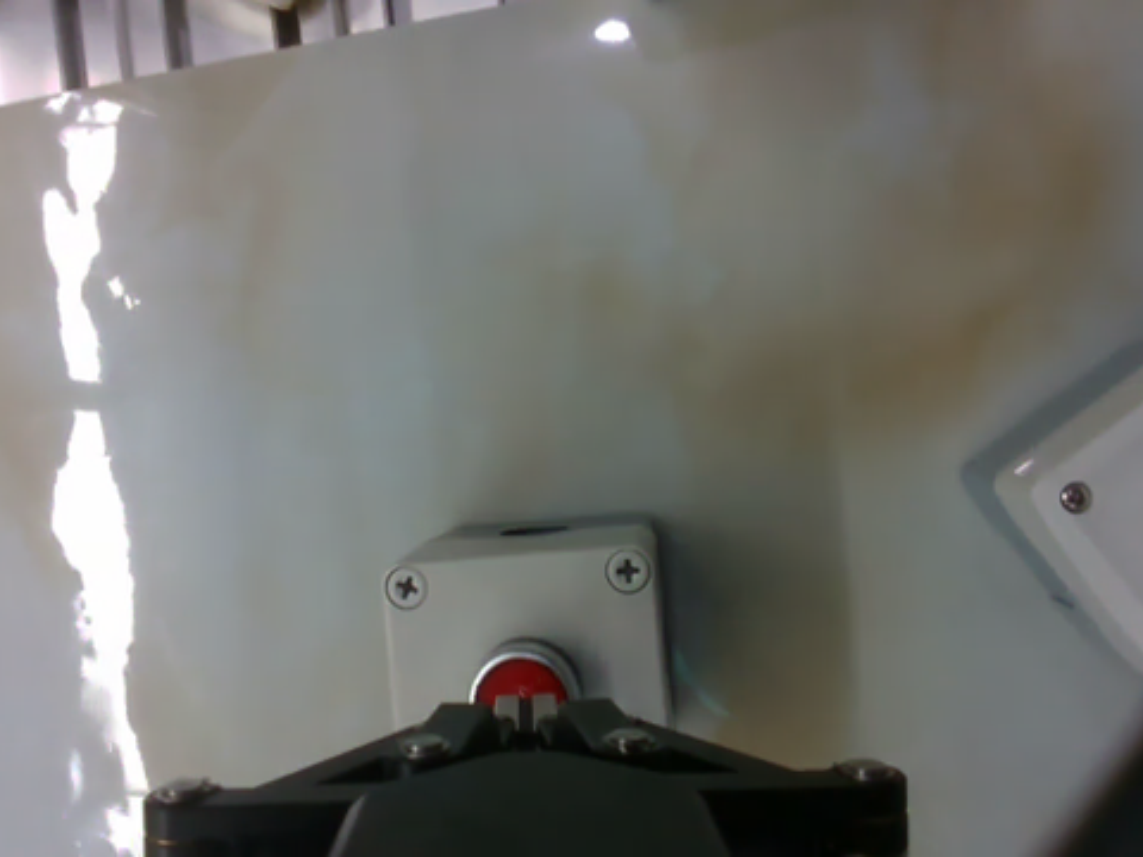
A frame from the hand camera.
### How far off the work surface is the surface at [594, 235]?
approximately 0.0 inches

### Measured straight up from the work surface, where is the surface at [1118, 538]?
approximately 2.8 inches

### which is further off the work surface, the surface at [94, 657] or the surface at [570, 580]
the surface at [570, 580]

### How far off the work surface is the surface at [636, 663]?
approximately 3.3 inches

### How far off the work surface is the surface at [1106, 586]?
approximately 2.8 inches

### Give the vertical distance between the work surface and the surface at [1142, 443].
approximately 2.8 inches

